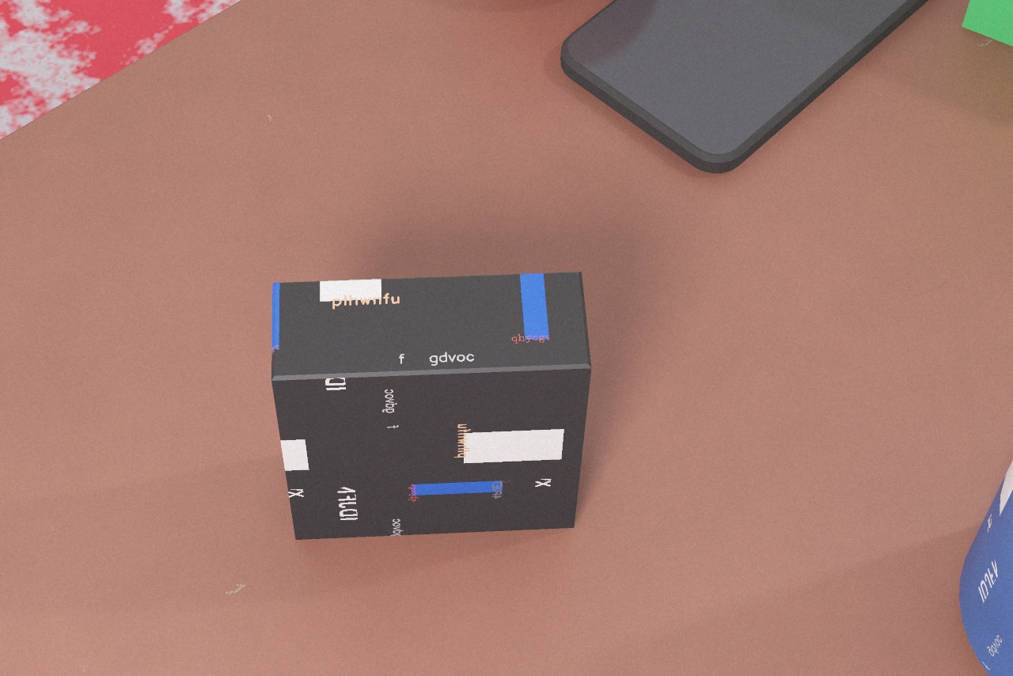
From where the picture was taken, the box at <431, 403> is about 17.5 inches away.
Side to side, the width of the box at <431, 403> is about 2.9 inches.
